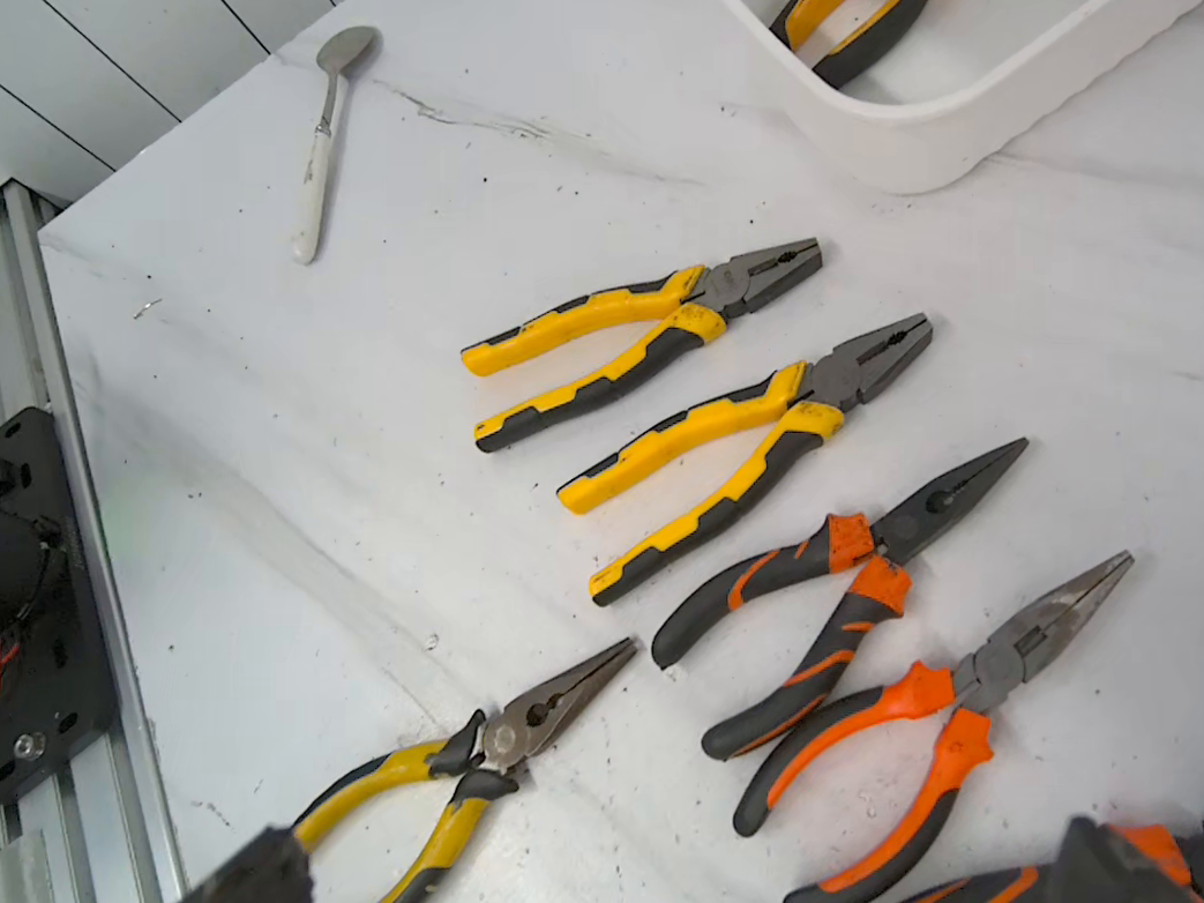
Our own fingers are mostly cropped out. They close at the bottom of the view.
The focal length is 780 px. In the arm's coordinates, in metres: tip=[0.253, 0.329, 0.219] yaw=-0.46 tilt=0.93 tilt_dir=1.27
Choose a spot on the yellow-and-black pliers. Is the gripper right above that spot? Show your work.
Yellow-and-black pliers: at (692, 299)
Spot straight below the gripper: (815, 848)
Offset right in the image ≈ -0.041 m
Offset up in the image ≈ 0.211 m
Image right, in the arm's axes = (cos(yaw), sin(yaw)) = (cos(-0.46), sin(-0.46)) = (0.896, -0.444)
Image up, in the arm's axes = (-sin(yaw), cos(yaw)) = (0.444, 0.896)
Move = offset right × image right + offset up × image up = -0.041 × (0.896, -0.444) + 0.211 × (0.444, 0.896) = (0.057, 0.207) m
New position = tip + move = (0.253, 0.329) + (0.057, 0.207) = (0.310, 0.536) m
Distance to move = √(0.057² + 0.207²) = 0.215 m
Lined up (within 0.02 m)? 0.215 ≥ 0.02, so no
